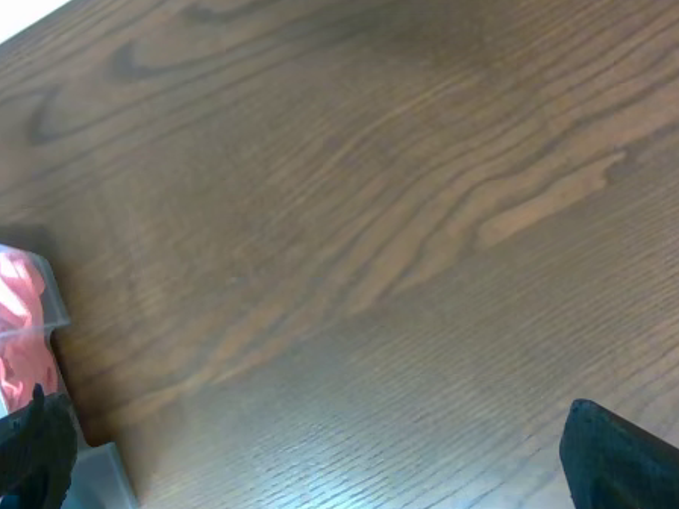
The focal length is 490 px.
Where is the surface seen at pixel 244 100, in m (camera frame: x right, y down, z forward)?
(-0.075, -0.122, 0.388)

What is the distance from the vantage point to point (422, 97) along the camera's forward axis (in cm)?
37.2

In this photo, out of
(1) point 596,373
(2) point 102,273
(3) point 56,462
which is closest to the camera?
(3) point 56,462

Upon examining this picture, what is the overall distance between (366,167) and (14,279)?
0.916 ft

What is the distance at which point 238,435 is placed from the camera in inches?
14.46

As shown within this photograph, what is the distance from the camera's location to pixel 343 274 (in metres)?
0.368

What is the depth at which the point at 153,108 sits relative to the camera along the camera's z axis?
1.300ft

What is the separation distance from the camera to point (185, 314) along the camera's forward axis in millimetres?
380

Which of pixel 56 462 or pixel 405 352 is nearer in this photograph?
pixel 56 462

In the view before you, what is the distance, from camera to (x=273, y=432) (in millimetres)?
364

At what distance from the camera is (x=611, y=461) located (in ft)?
0.270

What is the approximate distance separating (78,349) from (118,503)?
12.3cm

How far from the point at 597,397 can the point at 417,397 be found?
12.2 cm

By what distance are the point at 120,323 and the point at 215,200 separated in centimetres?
12.5

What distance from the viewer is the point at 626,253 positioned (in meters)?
0.347

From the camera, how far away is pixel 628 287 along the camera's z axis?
345mm

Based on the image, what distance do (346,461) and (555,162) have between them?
10.34 inches

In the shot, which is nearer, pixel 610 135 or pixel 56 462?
pixel 56 462

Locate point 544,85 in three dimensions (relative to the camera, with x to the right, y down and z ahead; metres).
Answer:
(0.149, -0.123, 0.362)

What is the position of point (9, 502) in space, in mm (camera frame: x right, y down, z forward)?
(-55, 42, 79)

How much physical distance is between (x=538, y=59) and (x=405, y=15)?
0.342 feet

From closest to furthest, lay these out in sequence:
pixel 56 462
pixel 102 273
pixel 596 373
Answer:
pixel 56 462
pixel 596 373
pixel 102 273

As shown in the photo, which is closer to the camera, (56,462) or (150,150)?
(56,462)
